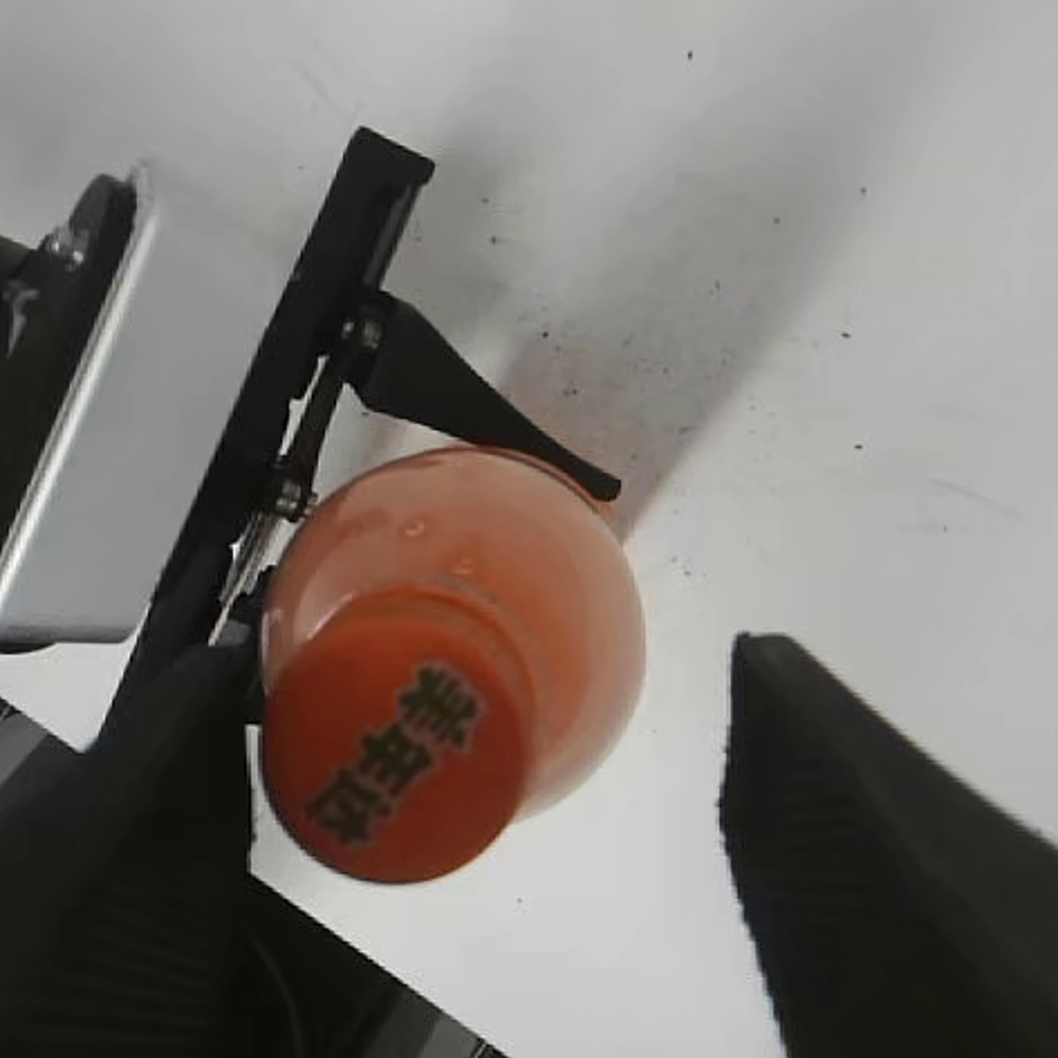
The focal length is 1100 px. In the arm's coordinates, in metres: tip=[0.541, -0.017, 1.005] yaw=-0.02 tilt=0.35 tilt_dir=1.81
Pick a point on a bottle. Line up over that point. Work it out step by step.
Bottle: at (453, 628)
Spot straight below the gripper: (490, 727)
Offset right in the picture ≈ -0.003 m
Offset up in the picture ≈ 0.013 m
Picture right, in the arm's axes = (cos(yaw), sin(yaw)) = (cos(-0.02), sin(-0.02)) = (1.000, -0.020)
Picture up, in the arm's axes = (-sin(yaw), cos(yaw)) = (0.020, 1.000)
Move = offset right × picture right + offset up × picture up = -0.003 × (1.000, -0.020) + 0.013 × (0.020, 1.000) = (-0.003, 0.013) m
New position = tip + move = (0.541, -0.017) + (-0.003, 0.013) = (0.538, -0.004) m
Distance to move = √((-0.003)² + 0.013²) = 0.013 m
Already lined up (within 0.02 m)? 0.013 < 0.02, so yes
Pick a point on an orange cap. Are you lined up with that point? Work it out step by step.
Orange cap: at (393, 729)
Spot straight below the gripper: (490, 727)
Offset right in the picture ≈ -0.008 m
Offset up in the picture ≈ 0.004 m
Picture right, in the arm's axes = (cos(yaw), sin(yaw)) = (cos(-0.02), sin(-0.02)) = (1.000, -0.020)
Picture up, in the arm's axes = (-sin(yaw), cos(yaw)) = (0.020, 1.000)
Move = offset right × picture right + offset up × picture up = -0.008 × (1.000, -0.020) + 0.004 × (0.020, 1.000) = (-0.008, 0.004) m
New position = tip + move = (0.541, -0.017) + (-0.008, 0.004) = (0.533, -0.013) m
Distance to move = √((-0.008)² + 0.004²) = 0.009 m
Lined up (within 0.02 m)? 0.009 < 0.02, so yes
